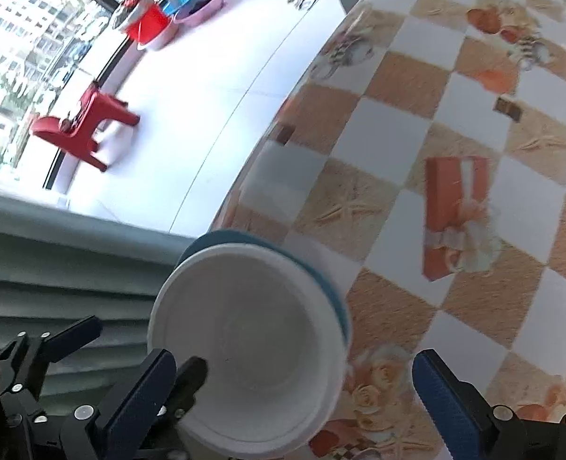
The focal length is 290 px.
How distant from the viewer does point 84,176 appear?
61.70 inches

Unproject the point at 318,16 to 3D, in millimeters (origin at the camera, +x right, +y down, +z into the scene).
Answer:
(152, -1017, 1090)

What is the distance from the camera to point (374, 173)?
8.12 inches

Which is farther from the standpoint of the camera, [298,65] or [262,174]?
[298,65]

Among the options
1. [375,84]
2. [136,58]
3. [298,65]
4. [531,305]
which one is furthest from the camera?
[136,58]

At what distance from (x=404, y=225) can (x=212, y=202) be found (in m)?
0.896

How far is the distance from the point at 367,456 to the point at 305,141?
9.94 inches

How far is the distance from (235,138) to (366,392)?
3.355 ft

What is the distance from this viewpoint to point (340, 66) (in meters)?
0.241

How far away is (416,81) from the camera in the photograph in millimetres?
209

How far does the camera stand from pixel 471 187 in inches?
6.93

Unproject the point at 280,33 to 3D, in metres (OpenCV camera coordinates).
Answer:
(-0.019, -0.933, 1.144)

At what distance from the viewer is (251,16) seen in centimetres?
128.6

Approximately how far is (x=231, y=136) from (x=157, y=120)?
0.551 metres

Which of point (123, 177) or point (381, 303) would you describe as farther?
point (123, 177)

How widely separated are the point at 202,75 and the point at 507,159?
1441 mm

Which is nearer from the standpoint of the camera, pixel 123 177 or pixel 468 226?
pixel 468 226

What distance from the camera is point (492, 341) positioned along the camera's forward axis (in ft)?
0.476

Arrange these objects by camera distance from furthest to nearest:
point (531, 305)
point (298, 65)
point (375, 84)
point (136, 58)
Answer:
point (136, 58) → point (298, 65) → point (375, 84) → point (531, 305)

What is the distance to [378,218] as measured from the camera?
19.8 cm

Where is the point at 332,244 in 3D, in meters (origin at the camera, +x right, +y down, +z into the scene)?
(0.036, 0.010, 0.208)

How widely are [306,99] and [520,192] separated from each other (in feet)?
0.635

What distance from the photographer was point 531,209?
15.3cm
